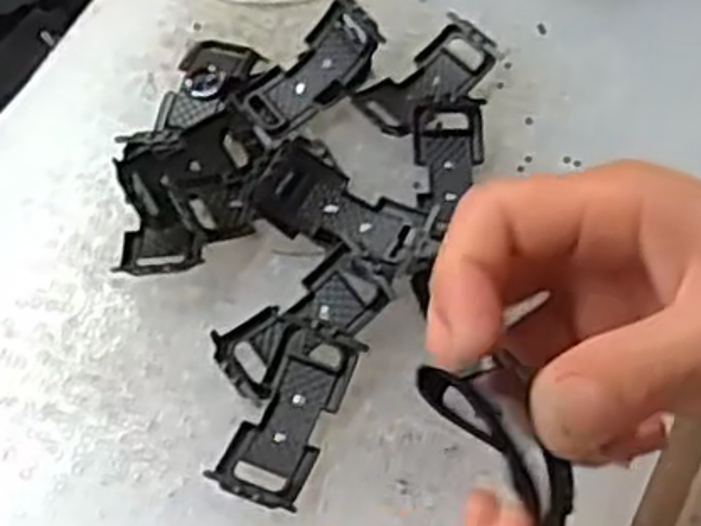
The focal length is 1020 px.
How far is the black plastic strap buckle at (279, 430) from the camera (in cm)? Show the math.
Opposite edges: (326, 333), (247, 502)
True size: about 5.7 cm
Size in pixels = sqrt((326 - 247)^2 + (502 - 333)^2) = 187 px
Depth = focal length * true size / size in pixels = 1020 * 5.7 / 187 = 31.1 cm
